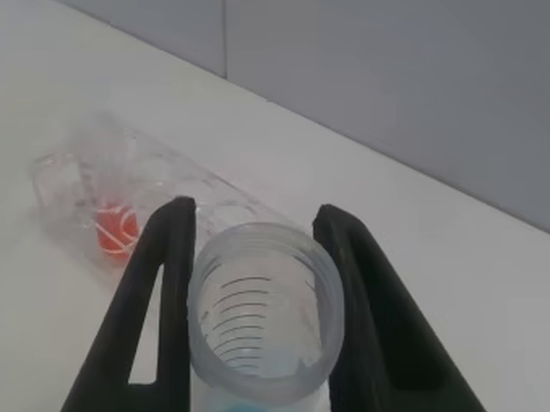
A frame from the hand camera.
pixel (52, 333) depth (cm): 33
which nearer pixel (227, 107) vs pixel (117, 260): pixel (117, 260)
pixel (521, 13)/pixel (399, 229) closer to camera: pixel (521, 13)
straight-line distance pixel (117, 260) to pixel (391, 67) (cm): 26
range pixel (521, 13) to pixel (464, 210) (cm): 15
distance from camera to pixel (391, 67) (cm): 44
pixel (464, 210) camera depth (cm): 44
